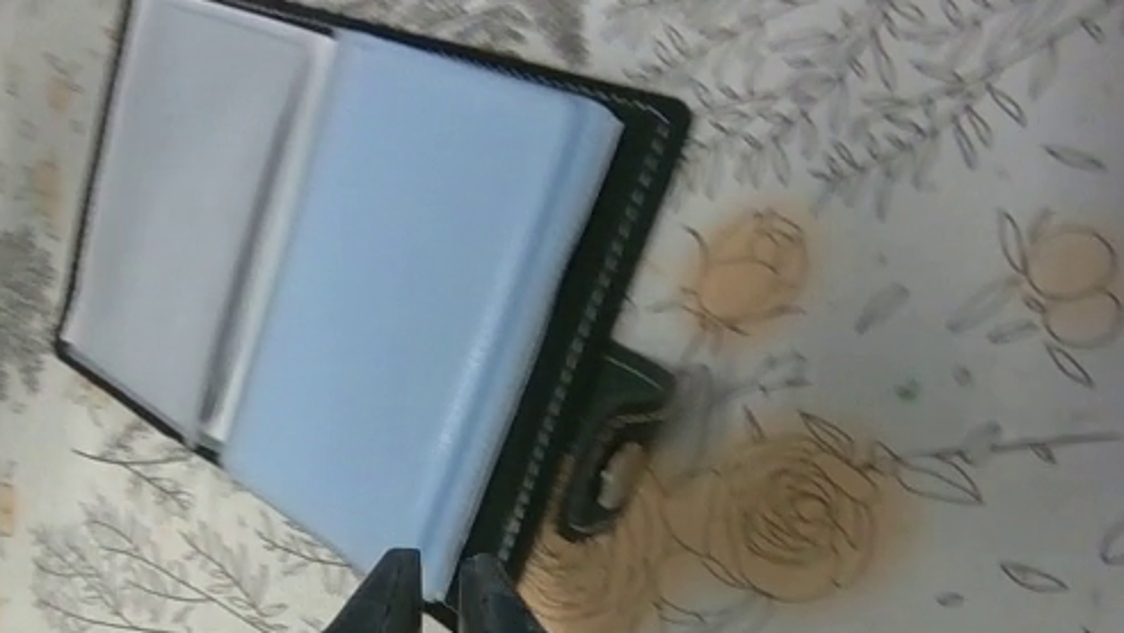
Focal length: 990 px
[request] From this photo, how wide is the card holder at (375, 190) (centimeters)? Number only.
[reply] 10.1
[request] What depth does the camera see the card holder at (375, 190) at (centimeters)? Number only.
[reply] 19.7
